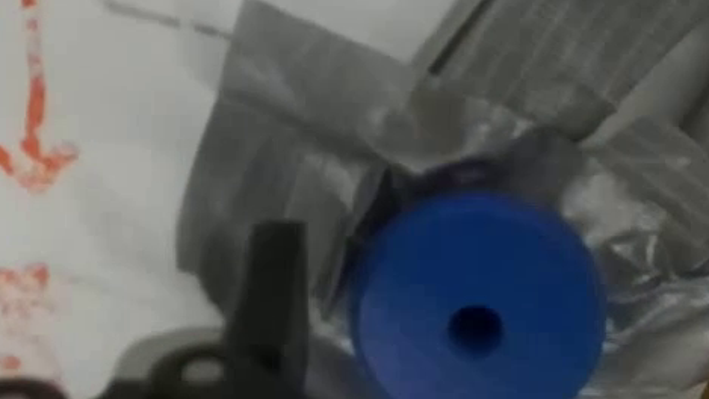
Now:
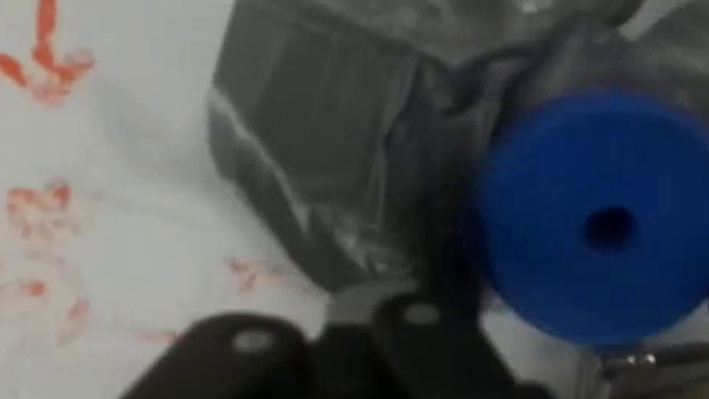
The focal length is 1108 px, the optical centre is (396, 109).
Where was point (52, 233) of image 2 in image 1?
[29, 312]
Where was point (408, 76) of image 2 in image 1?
[376, 181]
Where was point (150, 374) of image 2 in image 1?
on the gripper
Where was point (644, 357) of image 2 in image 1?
out of view
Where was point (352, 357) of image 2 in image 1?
on the gripper
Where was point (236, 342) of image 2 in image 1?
on the gripper
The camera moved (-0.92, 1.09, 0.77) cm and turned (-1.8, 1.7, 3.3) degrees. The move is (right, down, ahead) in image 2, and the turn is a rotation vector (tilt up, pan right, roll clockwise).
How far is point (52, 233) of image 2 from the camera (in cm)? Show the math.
Match in image 1: (29, 312)
Lens distortion: small
Without the rotation = (29, 312) rotated by (1.8, -1.7, -3.3) degrees = (6, 300)
Shift in y = 300 − 233 = 67 px
Pixels from centre = 300 − 109 = 191 px
Depth = (focal length × move down − pixels from centre × move ahead) / shift = (1108 × 1.09 − 191 × 0.77) / 67 = (1207.72 − 147.07) / 67 = 1060.65 / 67 = 15.8 cm
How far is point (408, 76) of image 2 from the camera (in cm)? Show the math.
Match in image 1: (376, 181)
Lens distortion: small
Without the rotation = (376, 181) rotated by (1.8, -1.7, -3.3) degrees = (346, 148)
Shift in y = 148 − 76 = 72 px
Pixels from centre = 148 − 109 = 39 px
Depth = (focal length × move down − pixels from centre × move ahead) / shift = (1108 × 1.09 − 39 × 0.77) / 72 = (1207.72 − 30.03) / 72 = 1177.69 / 72 = 16.4 cm
